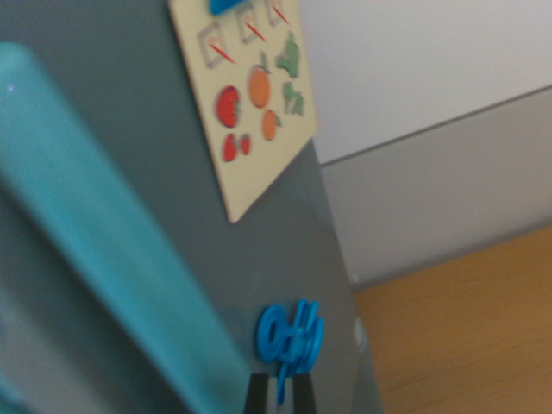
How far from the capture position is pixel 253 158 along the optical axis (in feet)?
0.707

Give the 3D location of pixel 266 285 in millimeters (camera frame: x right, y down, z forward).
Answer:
(-6, 32, 234)

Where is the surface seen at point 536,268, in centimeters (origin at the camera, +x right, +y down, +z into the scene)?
(23.6, 5.1, 48.8)

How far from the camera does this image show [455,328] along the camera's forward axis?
481mm

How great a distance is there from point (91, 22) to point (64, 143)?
0.045 meters

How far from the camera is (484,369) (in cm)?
44.7

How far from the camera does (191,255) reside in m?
0.178

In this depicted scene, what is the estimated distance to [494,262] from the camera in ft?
1.670

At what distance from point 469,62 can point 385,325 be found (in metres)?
0.250

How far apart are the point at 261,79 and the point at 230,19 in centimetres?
2.9

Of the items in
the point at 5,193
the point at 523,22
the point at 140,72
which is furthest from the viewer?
the point at 523,22

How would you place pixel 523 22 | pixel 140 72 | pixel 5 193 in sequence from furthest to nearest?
pixel 523 22, pixel 140 72, pixel 5 193

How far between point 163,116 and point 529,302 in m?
0.413

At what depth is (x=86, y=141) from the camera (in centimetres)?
11.9

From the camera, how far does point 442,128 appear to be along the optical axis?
43.1 cm

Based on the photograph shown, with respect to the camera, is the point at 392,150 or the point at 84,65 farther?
the point at 392,150

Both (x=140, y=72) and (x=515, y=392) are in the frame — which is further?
(x=515, y=392)

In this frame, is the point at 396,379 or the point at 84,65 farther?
the point at 396,379

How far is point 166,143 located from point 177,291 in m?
0.053

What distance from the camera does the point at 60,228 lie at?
4.68 inches

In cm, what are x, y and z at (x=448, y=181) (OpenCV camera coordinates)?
(14.8, -2.7, 46.6)

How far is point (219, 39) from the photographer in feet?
0.610

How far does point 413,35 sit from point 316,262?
0.624 feet
